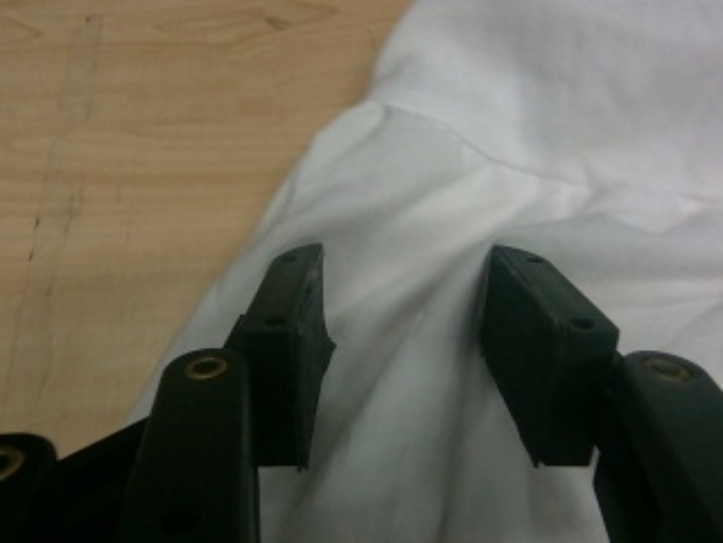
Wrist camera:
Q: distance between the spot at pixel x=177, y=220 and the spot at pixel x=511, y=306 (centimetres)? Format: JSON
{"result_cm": 8.6}
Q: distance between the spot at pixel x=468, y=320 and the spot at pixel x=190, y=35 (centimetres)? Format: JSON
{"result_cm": 13.6}
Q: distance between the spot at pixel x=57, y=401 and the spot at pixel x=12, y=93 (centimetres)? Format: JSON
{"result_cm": 10.3}
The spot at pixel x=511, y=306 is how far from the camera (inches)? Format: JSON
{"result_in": 3.4}
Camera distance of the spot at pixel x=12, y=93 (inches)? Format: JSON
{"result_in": 5.9}
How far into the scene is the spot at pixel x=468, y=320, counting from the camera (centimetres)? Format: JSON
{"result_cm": 9.6}
